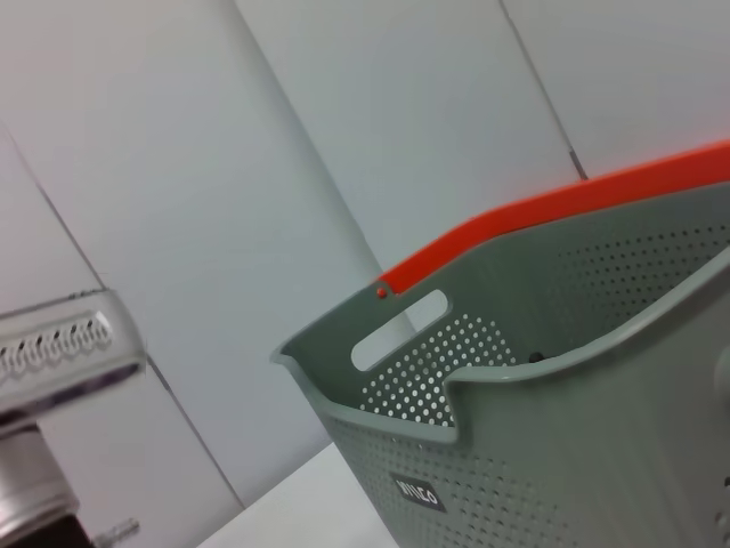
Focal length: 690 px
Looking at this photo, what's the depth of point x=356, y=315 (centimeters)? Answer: The camera is 60.4cm from point x=356, y=315.
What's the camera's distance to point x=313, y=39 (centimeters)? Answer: 74.7cm, roughly.
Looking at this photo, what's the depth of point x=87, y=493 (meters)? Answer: It's roughly 0.775m from the lens.
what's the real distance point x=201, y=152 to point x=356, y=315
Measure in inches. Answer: roughly 13.4in
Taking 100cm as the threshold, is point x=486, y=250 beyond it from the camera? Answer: nope
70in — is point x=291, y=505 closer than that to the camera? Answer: yep
